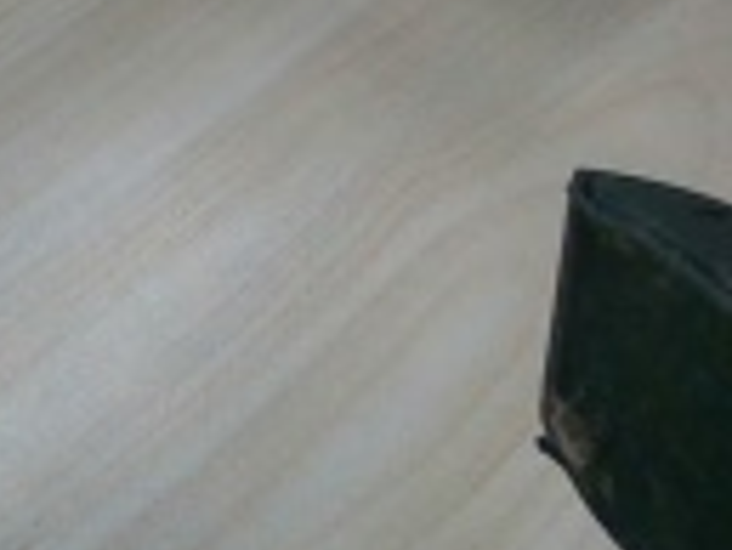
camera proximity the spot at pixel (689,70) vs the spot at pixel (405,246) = the spot at pixel (405,246)
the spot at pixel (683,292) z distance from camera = 0.09 meters
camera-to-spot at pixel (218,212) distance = 0.18 meters
